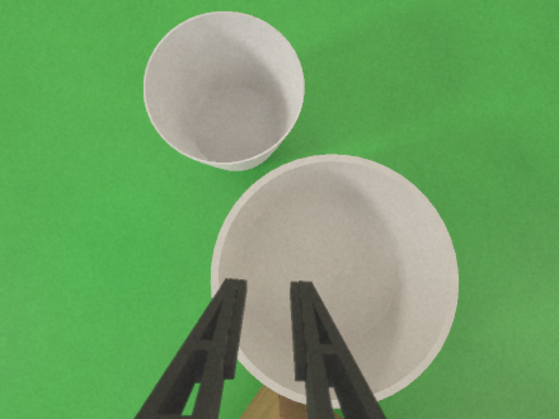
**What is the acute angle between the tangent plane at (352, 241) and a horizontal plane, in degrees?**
0

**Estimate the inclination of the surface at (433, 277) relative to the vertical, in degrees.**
3

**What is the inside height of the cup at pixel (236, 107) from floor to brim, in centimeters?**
8.1

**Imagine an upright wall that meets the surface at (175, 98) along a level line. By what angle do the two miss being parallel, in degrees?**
9

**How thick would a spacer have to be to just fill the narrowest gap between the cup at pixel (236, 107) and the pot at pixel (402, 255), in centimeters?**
1.0

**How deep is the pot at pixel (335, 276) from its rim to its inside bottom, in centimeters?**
6.9

